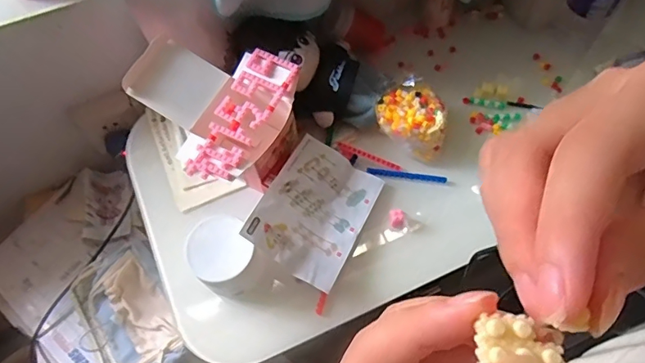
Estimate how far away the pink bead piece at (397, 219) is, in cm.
58.8
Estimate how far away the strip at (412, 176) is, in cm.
61.7
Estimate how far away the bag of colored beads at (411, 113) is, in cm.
62.4
